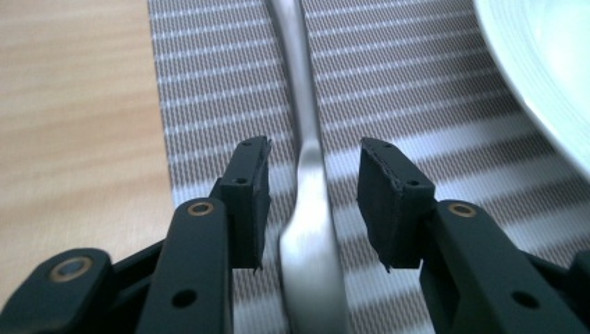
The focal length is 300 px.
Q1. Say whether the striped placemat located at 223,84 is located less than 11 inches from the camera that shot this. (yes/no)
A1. Yes.

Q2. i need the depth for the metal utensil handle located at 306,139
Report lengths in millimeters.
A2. 121 millimeters.

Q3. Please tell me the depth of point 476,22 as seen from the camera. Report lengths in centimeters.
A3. 16.0 centimeters.

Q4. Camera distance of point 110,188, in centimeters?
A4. 11.3 centimeters.

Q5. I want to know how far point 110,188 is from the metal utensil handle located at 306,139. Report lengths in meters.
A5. 0.077 meters.

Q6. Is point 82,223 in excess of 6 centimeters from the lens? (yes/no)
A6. Yes.

